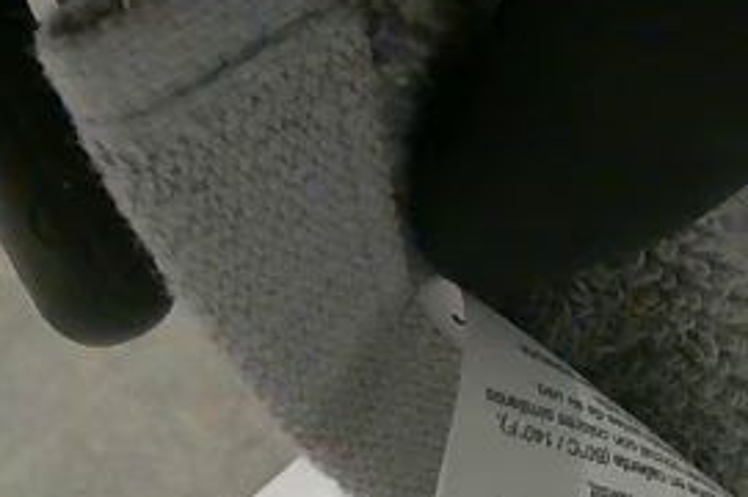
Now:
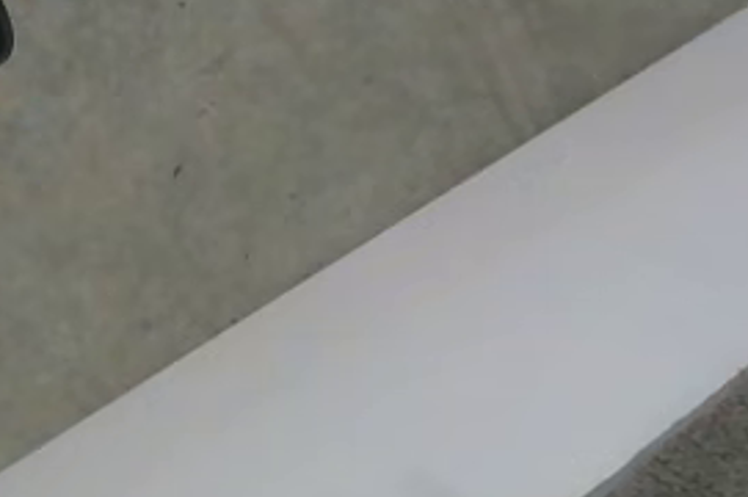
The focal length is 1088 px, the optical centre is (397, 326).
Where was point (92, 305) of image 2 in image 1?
[199, 432]
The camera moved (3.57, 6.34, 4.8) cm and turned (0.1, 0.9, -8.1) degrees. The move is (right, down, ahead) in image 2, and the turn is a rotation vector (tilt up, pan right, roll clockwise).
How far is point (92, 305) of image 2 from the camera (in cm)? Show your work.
Same point in image 1: (199, 432)
Lens distortion: small
Without the rotation = (199, 432) rotated by (-0.1, -0.9, 8.1) degrees = (168, 404)
Parallax in y = 404 - 305 = 99 px
Pixels from centre = 404 - 326 = 78 px
Depth = (focal length * move down - pixels from centre * move ahead) / parallax = (1088 * 6.34 - 78 * 4.8) / 99 = (6897.92 - 374.4) / 99 = 6523.52 / 99 = 65.9 cm
